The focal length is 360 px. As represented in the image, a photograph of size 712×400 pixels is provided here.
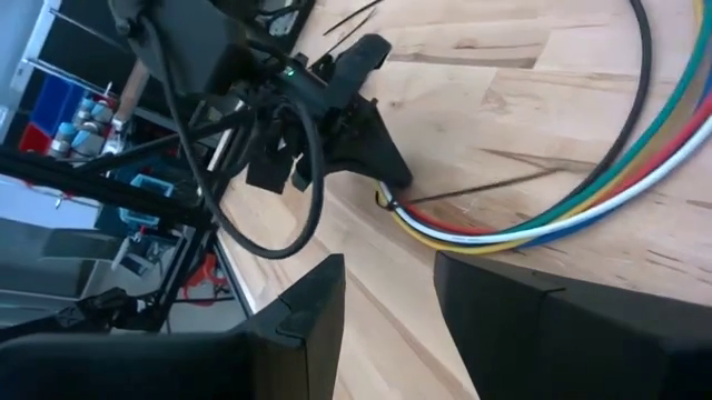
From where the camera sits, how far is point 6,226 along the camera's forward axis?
374.0 cm

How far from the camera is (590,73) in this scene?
0.237 meters

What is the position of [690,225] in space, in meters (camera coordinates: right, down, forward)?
(0.164, 0.011, 0.175)

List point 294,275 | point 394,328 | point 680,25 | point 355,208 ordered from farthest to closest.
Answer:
point 294,275 → point 355,208 → point 394,328 → point 680,25

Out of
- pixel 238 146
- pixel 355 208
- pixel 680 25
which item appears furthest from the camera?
pixel 238 146

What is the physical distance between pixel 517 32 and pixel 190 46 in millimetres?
251

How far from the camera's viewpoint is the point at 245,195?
2.056 ft

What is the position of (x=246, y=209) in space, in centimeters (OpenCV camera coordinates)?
(-18.4, 1.1, 60.2)

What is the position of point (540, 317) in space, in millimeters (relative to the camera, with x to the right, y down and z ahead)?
(33, 20, 64)

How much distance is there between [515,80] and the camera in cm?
28.0

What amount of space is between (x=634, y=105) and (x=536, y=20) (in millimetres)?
117

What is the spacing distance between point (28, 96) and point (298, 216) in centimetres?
467.3

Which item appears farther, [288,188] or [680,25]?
[288,188]

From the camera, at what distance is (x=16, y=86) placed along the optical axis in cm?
356.0

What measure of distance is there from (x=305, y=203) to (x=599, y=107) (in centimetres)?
33.0

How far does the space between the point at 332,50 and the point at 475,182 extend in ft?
1.220

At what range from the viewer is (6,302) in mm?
3671

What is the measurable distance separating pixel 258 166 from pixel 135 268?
309.8cm

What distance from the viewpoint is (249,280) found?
517mm

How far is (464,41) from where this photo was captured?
338 millimetres

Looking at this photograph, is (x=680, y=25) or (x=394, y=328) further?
(x=394, y=328)

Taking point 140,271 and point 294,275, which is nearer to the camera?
point 294,275

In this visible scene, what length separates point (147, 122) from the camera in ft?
8.352
